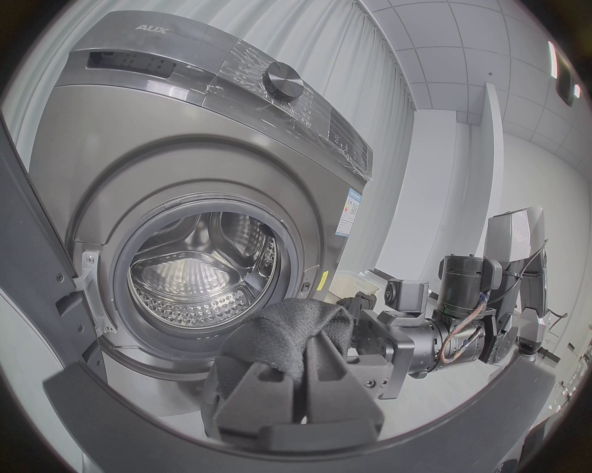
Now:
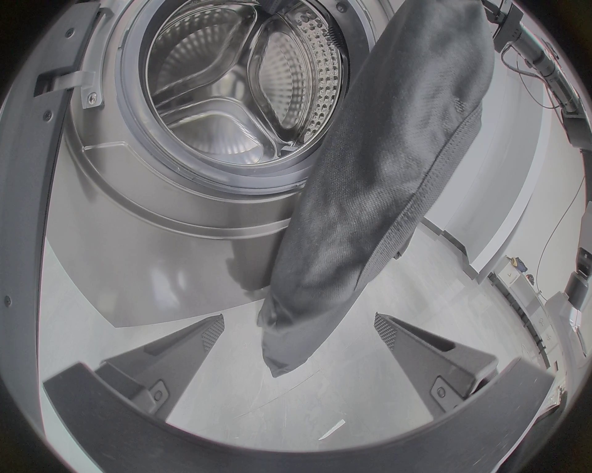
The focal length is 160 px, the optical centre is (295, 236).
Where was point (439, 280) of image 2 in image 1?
hidden
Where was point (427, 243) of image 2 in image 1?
hidden
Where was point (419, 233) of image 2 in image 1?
hidden
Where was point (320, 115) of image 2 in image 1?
[273, 248]
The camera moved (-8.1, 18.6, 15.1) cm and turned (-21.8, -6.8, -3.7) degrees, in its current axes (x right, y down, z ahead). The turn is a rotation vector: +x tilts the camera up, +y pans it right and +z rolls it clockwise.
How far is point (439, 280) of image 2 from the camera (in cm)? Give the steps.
Same point in image 1: hidden, so can't triangulate
Depth by eye ~ 80.9 cm
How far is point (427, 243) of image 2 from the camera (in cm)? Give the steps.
Same point in image 1: hidden, so can't triangulate
Depth by eye ~ 130.7 cm
